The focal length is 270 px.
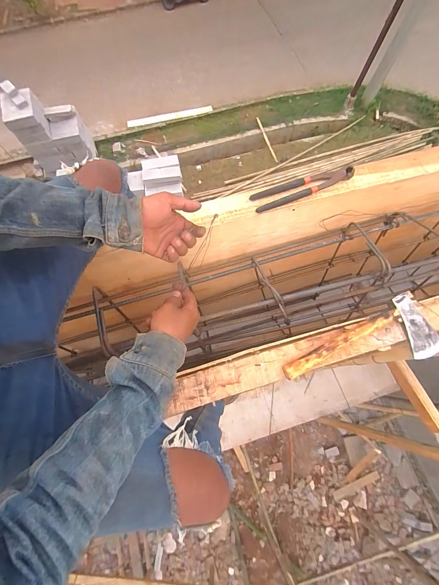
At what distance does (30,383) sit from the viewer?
1.199 feet

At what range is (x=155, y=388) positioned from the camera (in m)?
0.308

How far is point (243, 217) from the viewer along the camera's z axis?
0.534 m

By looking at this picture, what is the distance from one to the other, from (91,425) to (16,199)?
26.6cm

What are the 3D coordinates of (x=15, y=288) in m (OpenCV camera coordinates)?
(-0.302, -0.006, 0.390)

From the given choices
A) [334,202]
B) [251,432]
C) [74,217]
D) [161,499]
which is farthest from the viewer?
[251,432]

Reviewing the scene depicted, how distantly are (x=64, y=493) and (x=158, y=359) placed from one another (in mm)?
146

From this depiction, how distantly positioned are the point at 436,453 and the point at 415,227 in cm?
113.0

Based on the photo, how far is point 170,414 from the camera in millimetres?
458

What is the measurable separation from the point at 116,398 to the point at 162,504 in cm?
18.5

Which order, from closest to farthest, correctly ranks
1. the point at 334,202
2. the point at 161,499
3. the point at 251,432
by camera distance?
the point at 161,499 < the point at 334,202 < the point at 251,432

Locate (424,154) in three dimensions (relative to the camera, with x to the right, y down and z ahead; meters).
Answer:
(0.431, -0.292, 0.564)

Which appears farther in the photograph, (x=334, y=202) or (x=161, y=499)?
(x=334, y=202)

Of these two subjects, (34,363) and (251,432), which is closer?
(34,363)

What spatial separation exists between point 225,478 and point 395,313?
1.337 ft

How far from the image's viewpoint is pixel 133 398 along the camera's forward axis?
29.7cm

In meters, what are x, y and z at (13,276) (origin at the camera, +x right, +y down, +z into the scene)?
(-0.307, -0.024, 0.393)

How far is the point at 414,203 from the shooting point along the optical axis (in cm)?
62.0

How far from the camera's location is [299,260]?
76.1cm

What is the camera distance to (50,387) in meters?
0.378

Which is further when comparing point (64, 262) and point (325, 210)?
point (325, 210)

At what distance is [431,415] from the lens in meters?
0.917

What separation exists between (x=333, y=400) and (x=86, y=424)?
2.383 m
